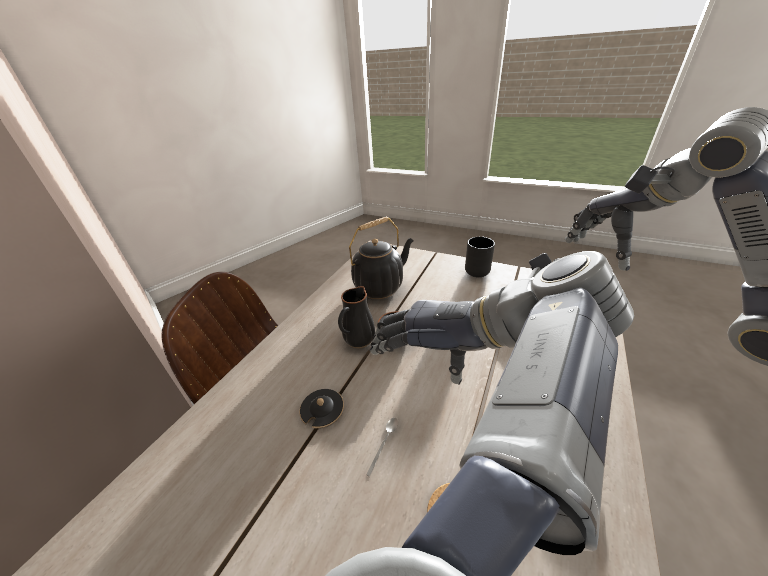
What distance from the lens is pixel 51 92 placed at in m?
1.598

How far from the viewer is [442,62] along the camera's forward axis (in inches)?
93.65

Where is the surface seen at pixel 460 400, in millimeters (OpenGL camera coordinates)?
(159, -233, -673)

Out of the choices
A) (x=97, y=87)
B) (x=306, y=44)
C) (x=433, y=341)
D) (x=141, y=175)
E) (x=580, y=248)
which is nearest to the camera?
(x=433, y=341)

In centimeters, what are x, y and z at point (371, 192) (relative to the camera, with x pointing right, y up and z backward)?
(-12.5, 95.2, -323.4)

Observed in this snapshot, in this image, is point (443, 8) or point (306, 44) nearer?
point (443, 8)

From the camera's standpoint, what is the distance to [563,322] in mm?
239

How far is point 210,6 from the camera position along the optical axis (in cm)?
190.6

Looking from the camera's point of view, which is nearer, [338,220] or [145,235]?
[145,235]

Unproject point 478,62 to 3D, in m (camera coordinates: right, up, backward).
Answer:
(0.666, 1.588, -2.286)

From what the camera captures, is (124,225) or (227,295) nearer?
(227,295)

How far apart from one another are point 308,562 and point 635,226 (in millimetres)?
2903

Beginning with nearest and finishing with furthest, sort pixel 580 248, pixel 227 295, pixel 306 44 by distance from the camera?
pixel 227 295 → pixel 306 44 → pixel 580 248

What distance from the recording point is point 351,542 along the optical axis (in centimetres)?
48.5

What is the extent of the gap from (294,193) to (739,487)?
299.0 centimetres

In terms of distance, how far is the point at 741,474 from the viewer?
3.909ft

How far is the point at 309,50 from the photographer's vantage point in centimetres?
240.1

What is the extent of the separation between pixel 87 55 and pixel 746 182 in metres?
2.529

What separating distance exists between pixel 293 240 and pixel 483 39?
207.1 cm

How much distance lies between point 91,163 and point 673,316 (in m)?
3.412

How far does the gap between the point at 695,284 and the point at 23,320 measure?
322.8 centimetres

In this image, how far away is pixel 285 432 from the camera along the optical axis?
2.088 feet

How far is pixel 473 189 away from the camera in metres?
2.782
